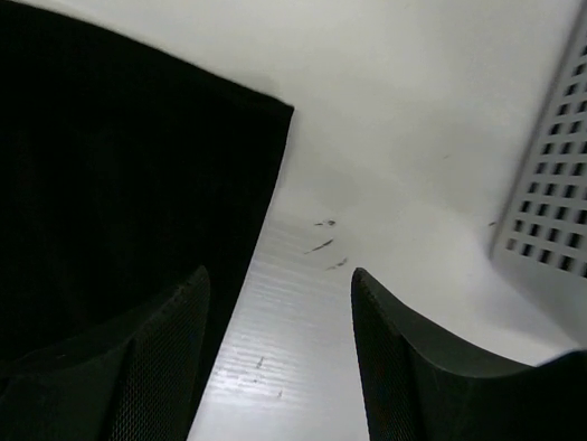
I need to know which is nearer the camera, the spot at pixel 290,350 or the spot at pixel 41,305. Answer in a sentence.
Answer:
From the camera's viewpoint, the closer of the spot at pixel 290,350 and the spot at pixel 41,305 is the spot at pixel 41,305.
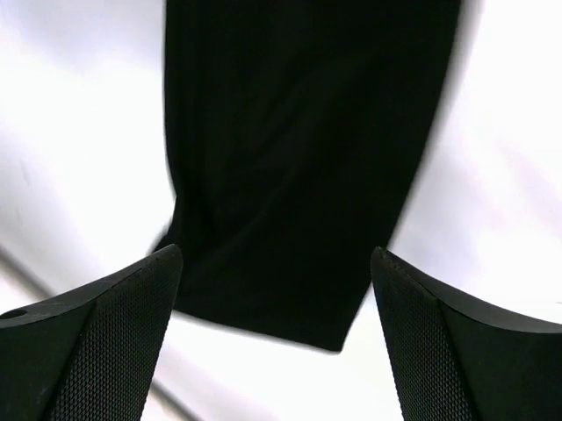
I need to know which is nearer the camera, the spot at pixel 500,82 or the spot at pixel 218,346. Answer in a sentence.
Answer:
From the camera's viewpoint, the closer of the spot at pixel 500,82 and the spot at pixel 218,346 is the spot at pixel 500,82.
